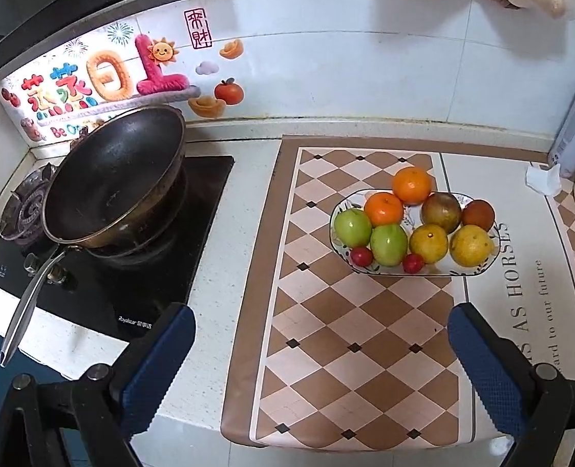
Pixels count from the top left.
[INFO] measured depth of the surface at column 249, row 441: 13.9 in
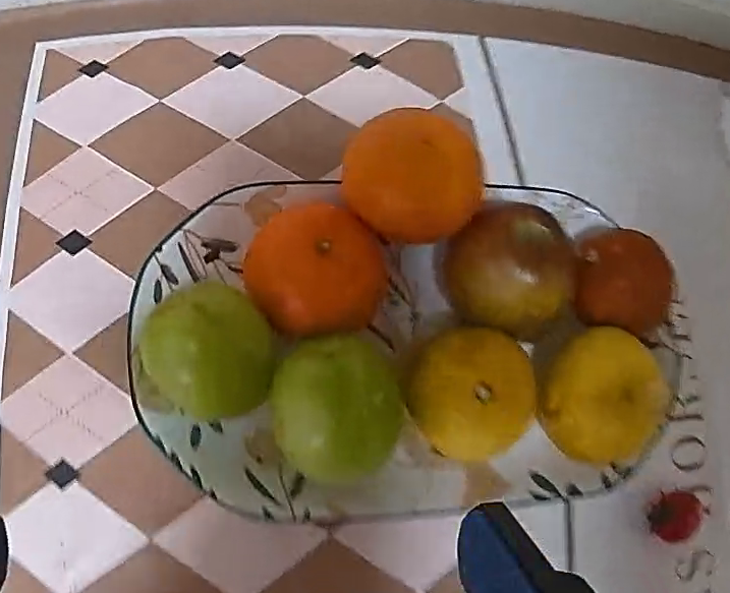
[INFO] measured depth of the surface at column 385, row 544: 10.9 in
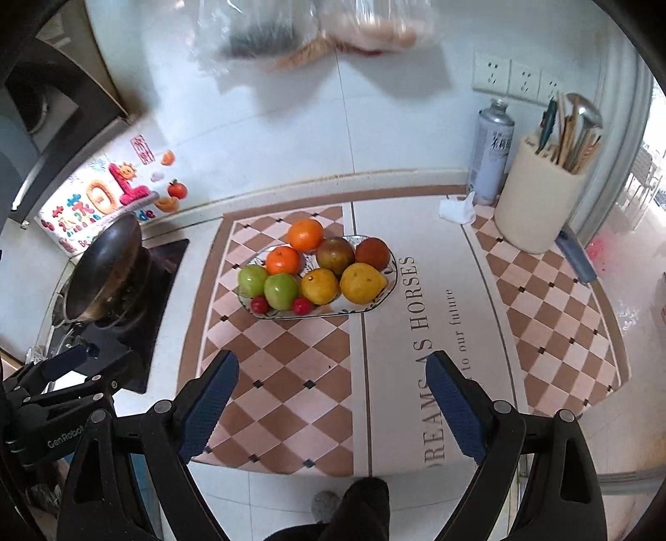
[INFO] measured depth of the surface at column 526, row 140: 12.2 in
